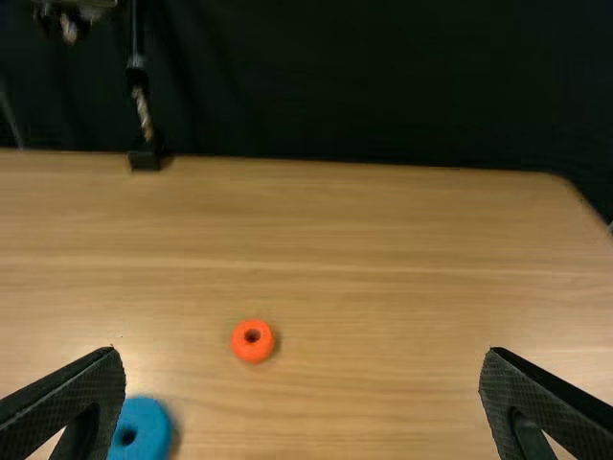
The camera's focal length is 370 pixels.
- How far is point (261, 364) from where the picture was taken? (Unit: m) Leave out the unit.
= 0.368
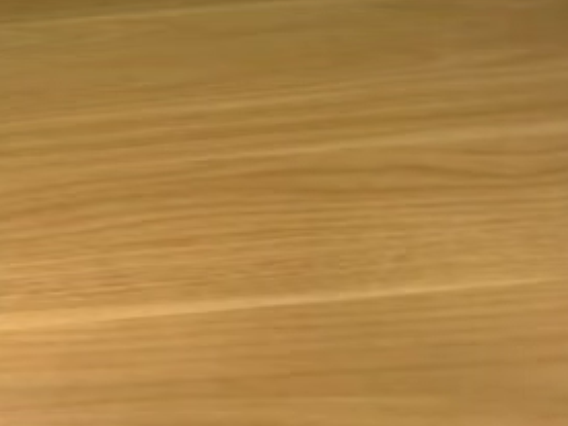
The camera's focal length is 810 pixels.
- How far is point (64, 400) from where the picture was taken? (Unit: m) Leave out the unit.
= 0.267
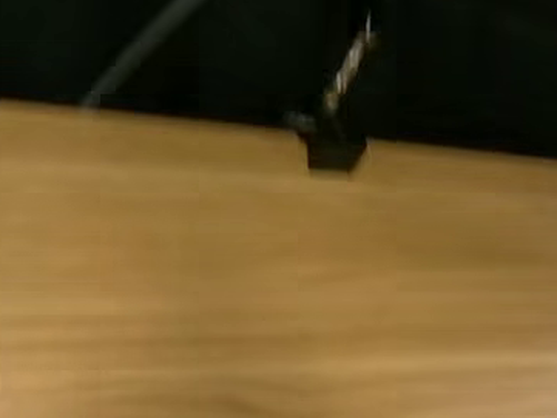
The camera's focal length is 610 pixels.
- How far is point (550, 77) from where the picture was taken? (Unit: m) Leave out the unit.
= 0.753
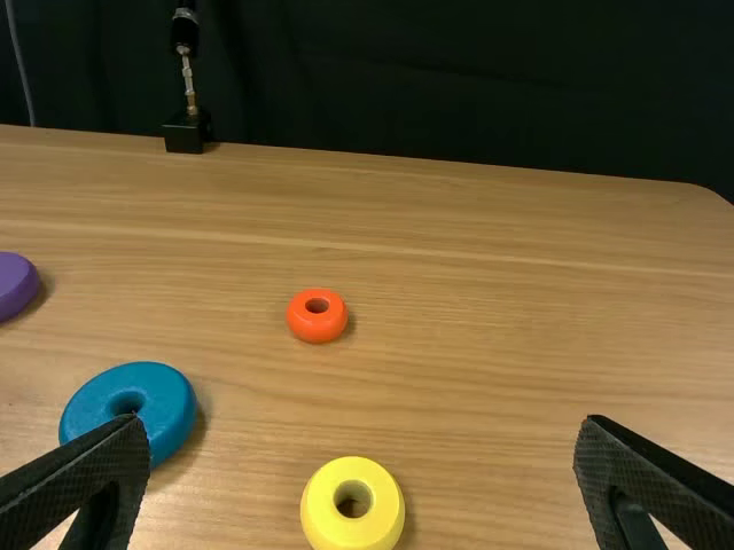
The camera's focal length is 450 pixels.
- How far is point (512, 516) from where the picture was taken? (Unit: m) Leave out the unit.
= 0.226
